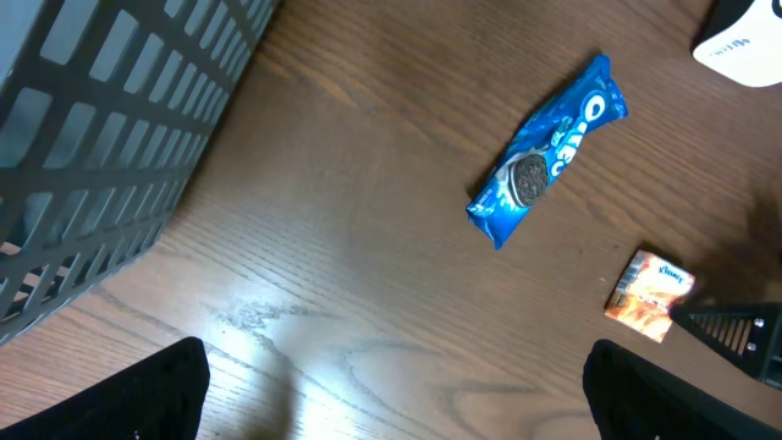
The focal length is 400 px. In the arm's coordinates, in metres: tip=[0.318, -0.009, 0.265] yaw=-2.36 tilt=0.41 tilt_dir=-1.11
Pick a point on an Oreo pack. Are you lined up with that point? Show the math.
Oreo pack: pixel (588, 105)
Where the gripper would land: (351, 238)
Gap right in the image ≈ 0.199 m
Gap up in the image ≈ 0.118 m
Image right, in the arm's axes = (cos(yaw), sin(yaw)) = (cos(-2.36), sin(-2.36)) = (-0.710, -0.704)
Image up, in the arm's axes = (-sin(yaw), cos(yaw)) = (0.704, -0.710)
Move = gap right × image right + gap up × image up = 0.199 × (-0.710, -0.704) + 0.118 × (0.704, -0.710) = (-0.058, -0.224) m
Target = tip + move = (0.318, -0.009) + (-0.058, -0.224) = (0.260, -0.233) m
Distance to move = √((-0.058)² + (-0.224)²) = 0.231 m
Lined up (within 0.02 m)? 0.231 ≥ 0.02, so no
